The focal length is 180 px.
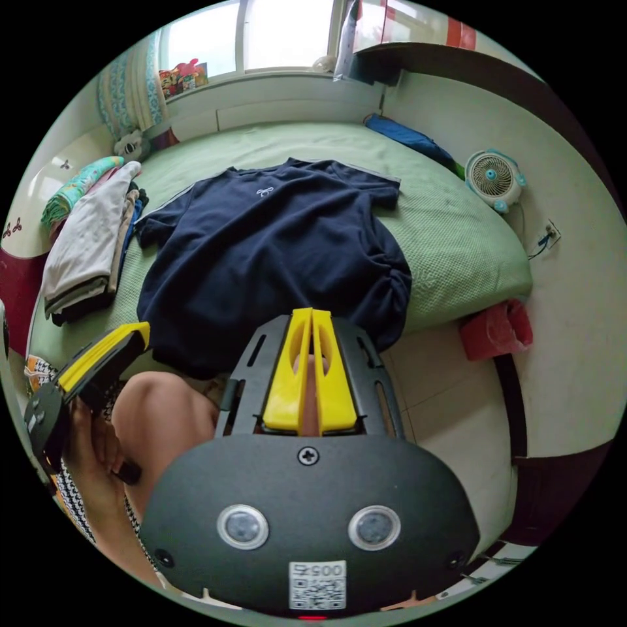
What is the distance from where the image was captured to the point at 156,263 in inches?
9.32

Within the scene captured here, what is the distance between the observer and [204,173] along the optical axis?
1.289 ft

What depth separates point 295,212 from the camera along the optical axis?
28.7 centimetres

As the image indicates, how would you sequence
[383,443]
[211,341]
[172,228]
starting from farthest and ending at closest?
[172,228], [211,341], [383,443]

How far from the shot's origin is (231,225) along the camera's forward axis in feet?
0.853

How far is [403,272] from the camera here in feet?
0.817

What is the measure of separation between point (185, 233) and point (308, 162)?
34.5 centimetres

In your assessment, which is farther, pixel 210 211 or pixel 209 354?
pixel 210 211

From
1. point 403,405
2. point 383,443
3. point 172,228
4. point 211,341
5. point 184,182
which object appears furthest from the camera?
point 403,405

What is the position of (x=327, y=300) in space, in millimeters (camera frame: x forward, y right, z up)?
(241, 16, 25)

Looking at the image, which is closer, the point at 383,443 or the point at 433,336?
the point at 383,443

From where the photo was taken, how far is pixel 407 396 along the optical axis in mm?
624

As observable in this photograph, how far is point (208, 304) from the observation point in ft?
0.754

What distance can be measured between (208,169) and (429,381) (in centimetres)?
111.9

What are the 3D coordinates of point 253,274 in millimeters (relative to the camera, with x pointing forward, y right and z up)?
(239, -85, 61)

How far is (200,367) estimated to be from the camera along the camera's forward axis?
23.4 cm

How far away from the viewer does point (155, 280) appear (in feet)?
0.775

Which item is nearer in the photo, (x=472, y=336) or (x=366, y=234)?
(x=366, y=234)

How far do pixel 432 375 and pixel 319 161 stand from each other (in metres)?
0.851

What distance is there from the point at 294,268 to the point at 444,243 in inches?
12.68

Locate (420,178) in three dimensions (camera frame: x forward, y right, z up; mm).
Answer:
(426, 336, 450)

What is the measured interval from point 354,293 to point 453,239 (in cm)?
30.6

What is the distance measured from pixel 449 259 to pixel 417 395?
0.556 metres
